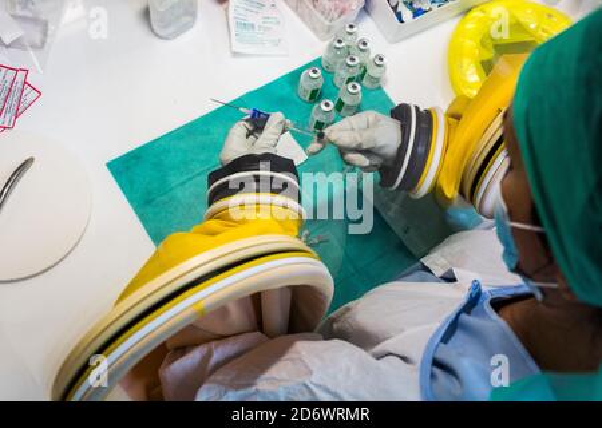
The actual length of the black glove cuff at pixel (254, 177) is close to 9.7 centimeters.
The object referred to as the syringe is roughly 15.1 centimeters long.
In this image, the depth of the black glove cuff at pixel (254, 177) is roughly 75.0 centimeters.
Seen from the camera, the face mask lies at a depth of 66.5 centimeters.
